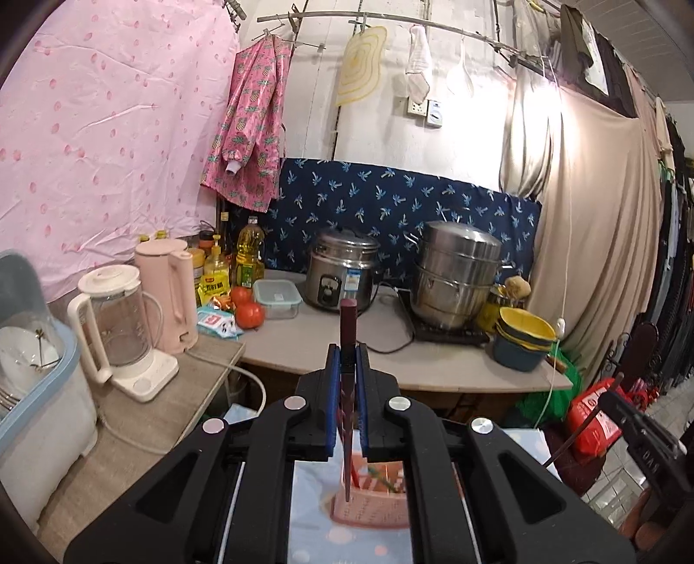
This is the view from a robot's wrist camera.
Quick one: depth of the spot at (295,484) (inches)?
13.7 inches
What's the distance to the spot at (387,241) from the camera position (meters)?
1.116 meters
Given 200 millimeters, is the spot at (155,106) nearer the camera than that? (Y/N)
N
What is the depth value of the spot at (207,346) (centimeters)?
57.2 centimeters
